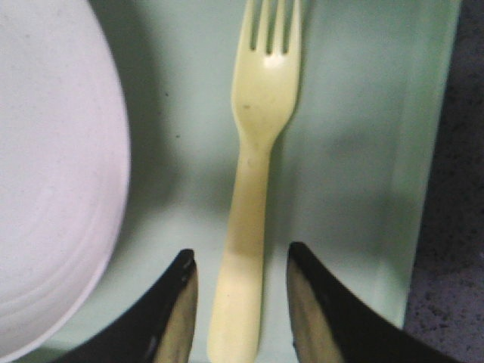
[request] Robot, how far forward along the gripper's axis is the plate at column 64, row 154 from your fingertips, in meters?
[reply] about 0.050 m
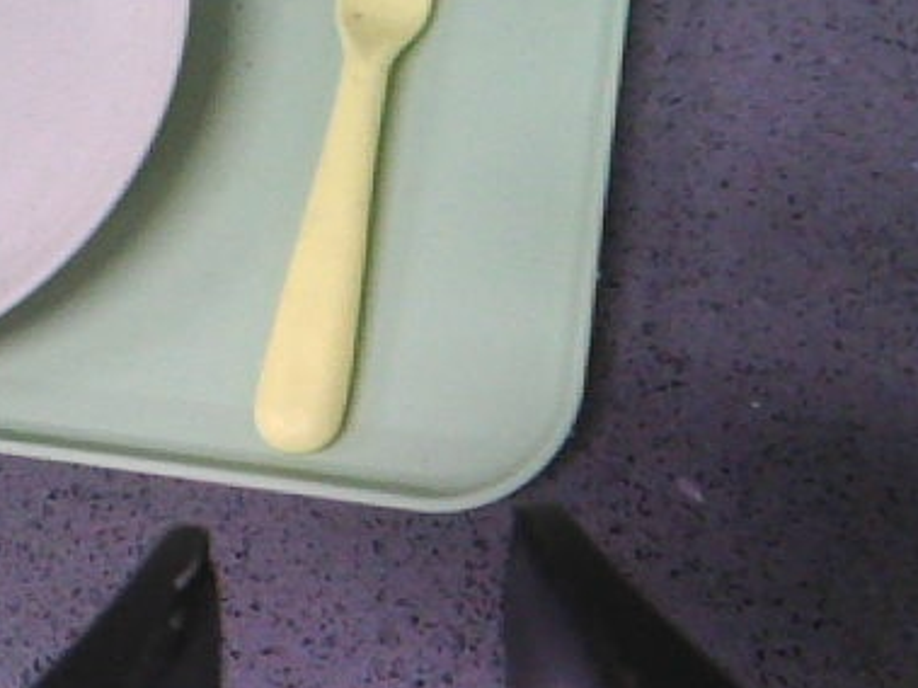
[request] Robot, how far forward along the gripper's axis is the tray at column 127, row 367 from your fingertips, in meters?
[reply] about 0.177 m
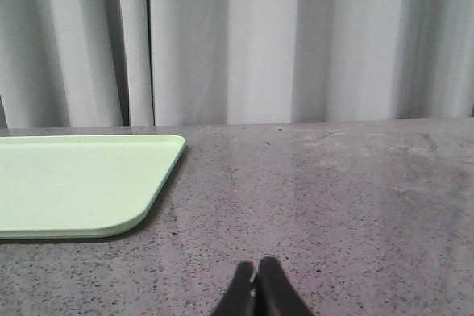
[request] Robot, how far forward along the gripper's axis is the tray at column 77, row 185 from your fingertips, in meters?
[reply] about 0.294 m
